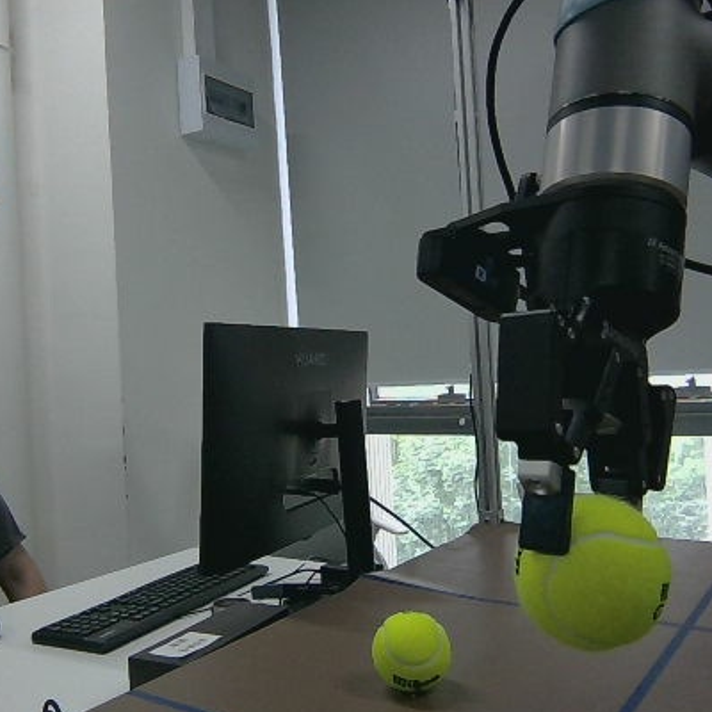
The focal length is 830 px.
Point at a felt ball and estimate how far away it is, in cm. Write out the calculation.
Position in the image: (597, 597)
Edges: (544, 629), (650, 526)
Span in pixels = √((650 − 544)² + (629 − 526)²) = 148 px
Actual span ≈ 6.4 cm
Depth = focal length × actual span / span in pixels = 830 × 6.4 / 148 = 35.9 cm
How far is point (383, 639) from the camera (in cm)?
71.8
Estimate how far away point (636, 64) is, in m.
0.400
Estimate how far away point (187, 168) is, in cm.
255.9
